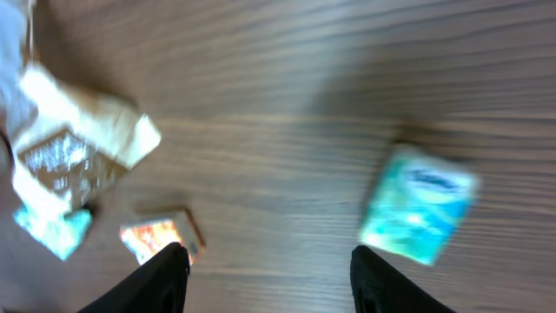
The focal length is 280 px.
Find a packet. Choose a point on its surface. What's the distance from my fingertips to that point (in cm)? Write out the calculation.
Where the fingertips would meet: pixel (275, 258), depth ≈ 9.5 cm
Packet: pixel (426, 194), depth ≈ 18.5 cm
Ahead = object depth - fingertip depth = 18.5 - 9.5 = 9.0 cm
Right of the fingertips ≈ 9.9 cm
Down from the fingertips ≈ -0.9 cm
Straight-line distance = sqrt(ahead^2 + right^2 + down^2) = sqrt(9.0^2 + 9.9^2 + (-0.9)^2) = 13.4 cm
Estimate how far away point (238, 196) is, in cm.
25.8
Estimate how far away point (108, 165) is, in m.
0.247
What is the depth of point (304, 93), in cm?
20.2
